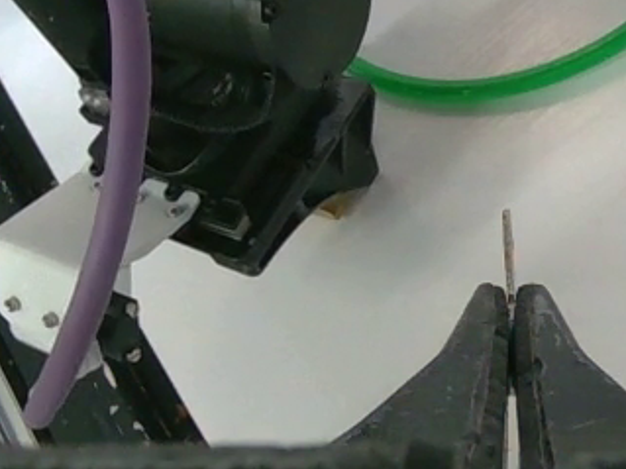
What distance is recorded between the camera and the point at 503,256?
0.404 metres

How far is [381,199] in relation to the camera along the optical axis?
444 mm

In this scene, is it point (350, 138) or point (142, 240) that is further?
point (350, 138)

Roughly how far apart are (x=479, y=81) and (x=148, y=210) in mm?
187

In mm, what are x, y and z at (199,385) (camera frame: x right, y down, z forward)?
(-53, 75, 447)

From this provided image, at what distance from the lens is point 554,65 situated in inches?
16.50

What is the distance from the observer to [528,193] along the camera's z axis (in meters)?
0.410

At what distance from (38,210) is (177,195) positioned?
5.0 centimetres

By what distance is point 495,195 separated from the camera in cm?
41.7

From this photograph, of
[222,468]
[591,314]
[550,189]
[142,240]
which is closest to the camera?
[222,468]

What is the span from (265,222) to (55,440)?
192 millimetres

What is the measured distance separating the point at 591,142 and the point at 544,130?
0.084 ft

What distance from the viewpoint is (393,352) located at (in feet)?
1.346

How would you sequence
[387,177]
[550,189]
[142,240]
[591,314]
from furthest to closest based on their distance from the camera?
[387,177] → [550,189] → [591,314] → [142,240]

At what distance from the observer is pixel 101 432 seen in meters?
0.456

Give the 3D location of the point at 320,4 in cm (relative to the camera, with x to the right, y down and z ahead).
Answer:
(0.3, -6.8, 25.5)

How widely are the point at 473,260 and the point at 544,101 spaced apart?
3.66 inches

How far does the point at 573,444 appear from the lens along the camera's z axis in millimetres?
77

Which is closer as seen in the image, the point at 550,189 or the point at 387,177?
the point at 550,189

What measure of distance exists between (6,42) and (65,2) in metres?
0.341

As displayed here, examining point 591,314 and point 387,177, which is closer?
point 591,314

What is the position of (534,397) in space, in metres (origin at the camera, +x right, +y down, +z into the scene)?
(0.024, 0.018, 0.091)

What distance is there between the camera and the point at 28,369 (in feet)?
1.609
